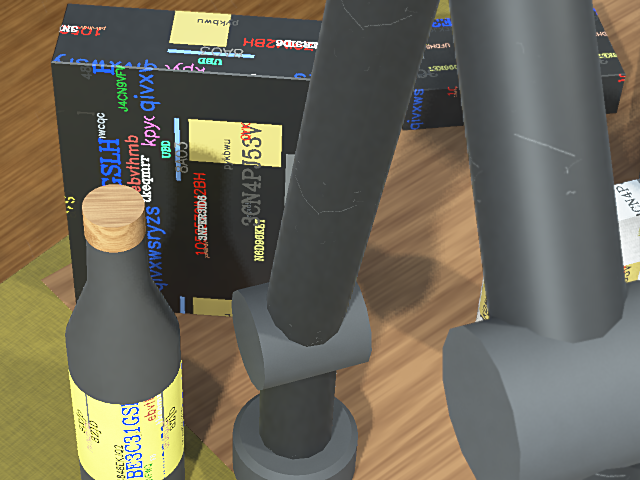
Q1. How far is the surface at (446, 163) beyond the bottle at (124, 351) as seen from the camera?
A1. Around 333 millimeters.

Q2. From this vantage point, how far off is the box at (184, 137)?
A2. Around 904 millimeters.

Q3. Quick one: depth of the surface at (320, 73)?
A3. Around 637 millimeters.

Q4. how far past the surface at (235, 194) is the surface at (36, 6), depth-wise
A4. Around 1509 millimeters.

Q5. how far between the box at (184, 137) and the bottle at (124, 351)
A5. Around 162 millimeters.

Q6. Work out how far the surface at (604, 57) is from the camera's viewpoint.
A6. Around 1157 millimeters.

